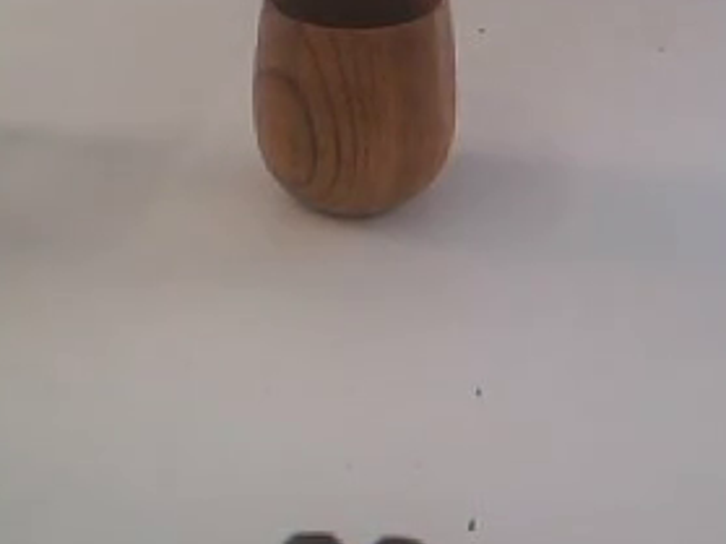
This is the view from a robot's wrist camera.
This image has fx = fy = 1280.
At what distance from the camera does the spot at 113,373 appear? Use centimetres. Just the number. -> 43.2
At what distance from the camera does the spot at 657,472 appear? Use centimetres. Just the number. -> 38.9
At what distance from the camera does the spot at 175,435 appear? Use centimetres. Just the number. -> 40.4
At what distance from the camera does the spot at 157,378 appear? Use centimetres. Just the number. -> 42.9
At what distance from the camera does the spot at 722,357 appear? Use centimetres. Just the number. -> 43.8
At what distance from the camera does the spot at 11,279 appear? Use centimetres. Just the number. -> 48.0
